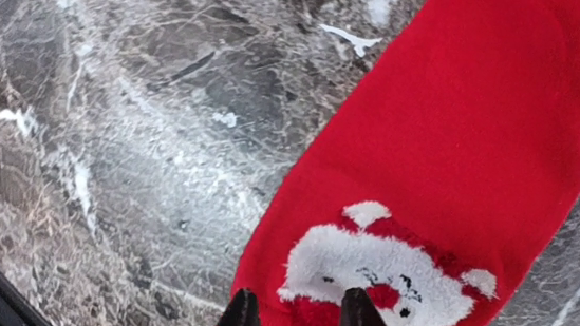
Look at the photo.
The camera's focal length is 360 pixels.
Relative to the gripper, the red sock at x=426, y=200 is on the right.
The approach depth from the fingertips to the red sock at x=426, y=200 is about 2.9 cm.
